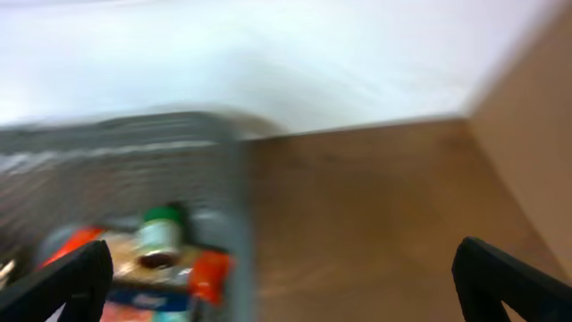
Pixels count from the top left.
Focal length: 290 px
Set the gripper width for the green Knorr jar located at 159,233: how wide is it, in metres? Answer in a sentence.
The real width of the green Knorr jar located at 159,233 is roughly 0.071 m.
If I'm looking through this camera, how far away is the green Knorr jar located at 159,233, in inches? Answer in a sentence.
The distance from the camera to the green Knorr jar located at 159,233 is 19.2 in.
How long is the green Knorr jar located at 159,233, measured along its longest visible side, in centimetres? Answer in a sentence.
Tip to tip, the green Knorr jar located at 159,233 measures about 10.7 cm.
